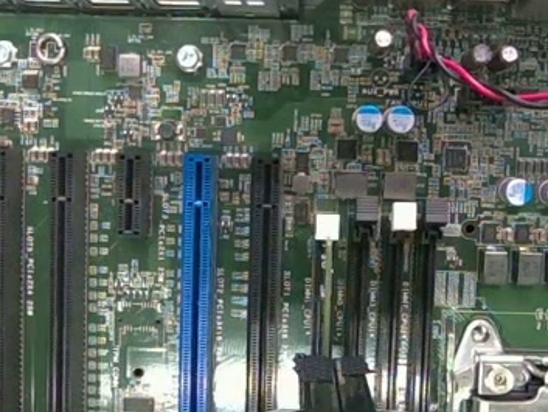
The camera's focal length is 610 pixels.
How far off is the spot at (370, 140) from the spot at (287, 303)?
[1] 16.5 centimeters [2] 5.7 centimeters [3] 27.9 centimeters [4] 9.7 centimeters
[2] 5.7 centimeters
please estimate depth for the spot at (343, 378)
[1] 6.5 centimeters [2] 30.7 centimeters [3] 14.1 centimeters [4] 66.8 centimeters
[3] 14.1 centimeters
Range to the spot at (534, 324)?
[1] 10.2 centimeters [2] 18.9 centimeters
[2] 18.9 centimeters
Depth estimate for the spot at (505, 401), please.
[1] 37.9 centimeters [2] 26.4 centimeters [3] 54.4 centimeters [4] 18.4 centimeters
[4] 18.4 centimeters
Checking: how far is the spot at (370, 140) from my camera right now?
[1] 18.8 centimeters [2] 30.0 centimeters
[1] 18.8 centimeters
